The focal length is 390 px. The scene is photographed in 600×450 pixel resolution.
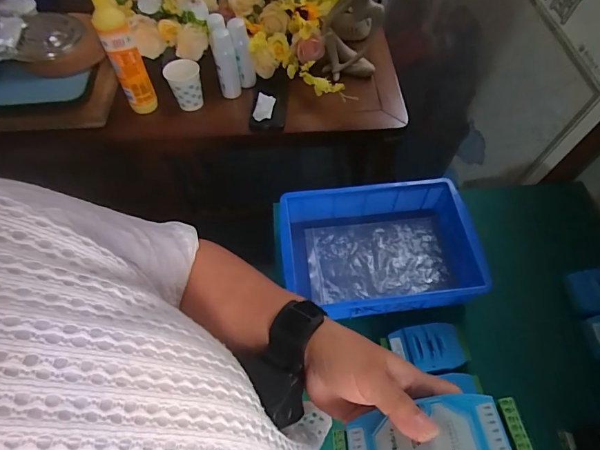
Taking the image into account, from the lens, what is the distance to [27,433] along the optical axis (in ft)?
0.553

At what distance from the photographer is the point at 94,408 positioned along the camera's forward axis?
0.617 feet

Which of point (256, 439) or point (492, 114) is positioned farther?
point (492, 114)

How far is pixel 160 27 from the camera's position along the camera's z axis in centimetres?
84.4

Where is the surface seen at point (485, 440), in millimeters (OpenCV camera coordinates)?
(116, 135, 245)

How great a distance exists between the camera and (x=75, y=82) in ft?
2.812

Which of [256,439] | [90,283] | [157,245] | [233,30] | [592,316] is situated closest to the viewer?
[90,283]

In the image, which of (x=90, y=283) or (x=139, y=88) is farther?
(x=139, y=88)

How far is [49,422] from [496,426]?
0.806ft

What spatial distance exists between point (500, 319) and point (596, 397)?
16.2 centimetres

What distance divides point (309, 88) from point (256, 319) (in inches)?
27.12

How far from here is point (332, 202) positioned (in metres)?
0.660

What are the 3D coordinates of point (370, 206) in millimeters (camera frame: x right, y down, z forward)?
(125, -34, 685)

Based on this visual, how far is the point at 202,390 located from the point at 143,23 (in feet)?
2.813

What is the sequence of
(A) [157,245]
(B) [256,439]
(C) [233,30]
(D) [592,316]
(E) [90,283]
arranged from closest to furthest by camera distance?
(E) [90,283], (B) [256,439], (A) [157,245], (D) [592,316], (C) [233,30]

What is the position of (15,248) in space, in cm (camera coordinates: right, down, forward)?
(-14.3, 1.1, 20.4)

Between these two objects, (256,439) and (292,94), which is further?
(292,94)

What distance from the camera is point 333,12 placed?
89.4 cm

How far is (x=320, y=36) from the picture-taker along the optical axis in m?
0.870

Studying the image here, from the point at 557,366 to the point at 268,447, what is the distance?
1.800 ft

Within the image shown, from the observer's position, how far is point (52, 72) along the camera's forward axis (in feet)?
2.816

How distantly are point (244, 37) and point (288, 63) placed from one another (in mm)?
131

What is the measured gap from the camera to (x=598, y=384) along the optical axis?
0.558 m
